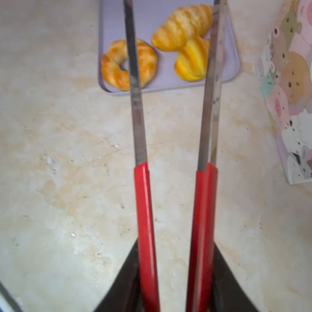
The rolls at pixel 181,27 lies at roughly 34.2cm from the camera.
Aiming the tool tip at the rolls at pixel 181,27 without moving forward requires 1.9cm right and 11.0cm up.
